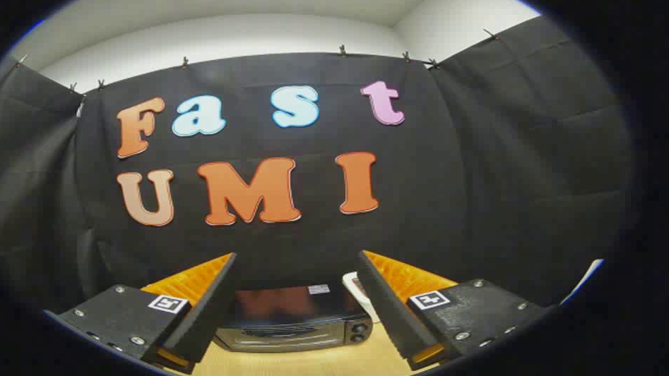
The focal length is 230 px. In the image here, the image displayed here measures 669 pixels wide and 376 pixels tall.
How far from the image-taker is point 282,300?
1.868 ft

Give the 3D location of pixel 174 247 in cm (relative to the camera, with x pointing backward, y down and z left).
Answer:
(-81.9, 32.1, 69.8)

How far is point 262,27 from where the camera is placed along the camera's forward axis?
1.382m

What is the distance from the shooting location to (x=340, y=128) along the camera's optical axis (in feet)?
3.306

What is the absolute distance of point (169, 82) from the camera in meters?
0.814

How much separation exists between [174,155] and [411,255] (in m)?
1.251

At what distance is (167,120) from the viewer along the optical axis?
0.814 m

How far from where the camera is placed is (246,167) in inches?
35.50

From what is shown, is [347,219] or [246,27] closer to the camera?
[347,219]

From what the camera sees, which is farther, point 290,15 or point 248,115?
point 290,15

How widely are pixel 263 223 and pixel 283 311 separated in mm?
488

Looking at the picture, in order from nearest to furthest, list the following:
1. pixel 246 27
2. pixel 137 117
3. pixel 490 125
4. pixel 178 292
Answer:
pixel 178 292
pixel 137 117
pixel 490 125
pixel 246 27

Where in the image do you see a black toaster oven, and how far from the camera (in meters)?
[294, 319], 0.466 meters

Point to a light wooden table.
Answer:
(292, 364)

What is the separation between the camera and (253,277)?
0.902 meters

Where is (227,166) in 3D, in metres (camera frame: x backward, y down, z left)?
(-0.882, -0.102, 0.440)

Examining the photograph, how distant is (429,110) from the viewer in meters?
1.153

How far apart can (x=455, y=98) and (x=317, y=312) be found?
4.522 ft

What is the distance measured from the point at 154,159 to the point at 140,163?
0.286ft
